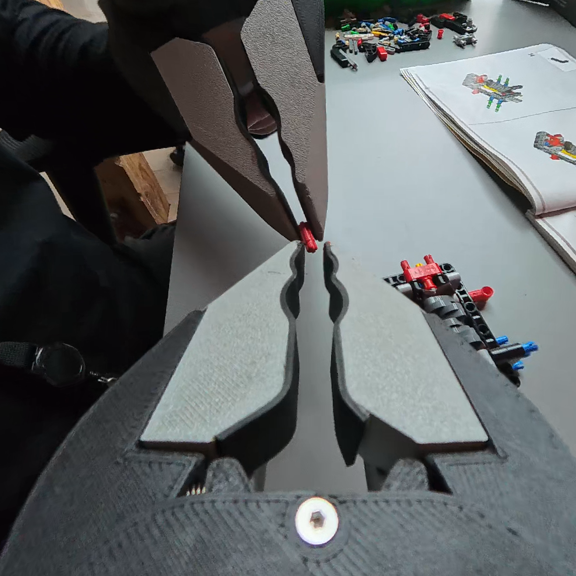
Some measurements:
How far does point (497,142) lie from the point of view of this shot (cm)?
30.1 cm.

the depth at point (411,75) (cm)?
39.1 cm.

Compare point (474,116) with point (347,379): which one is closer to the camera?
Point (347,379).

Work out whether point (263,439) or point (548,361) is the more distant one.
Point (548,361).

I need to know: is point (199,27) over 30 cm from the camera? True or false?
False.

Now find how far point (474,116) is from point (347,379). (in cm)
36.5 cm.

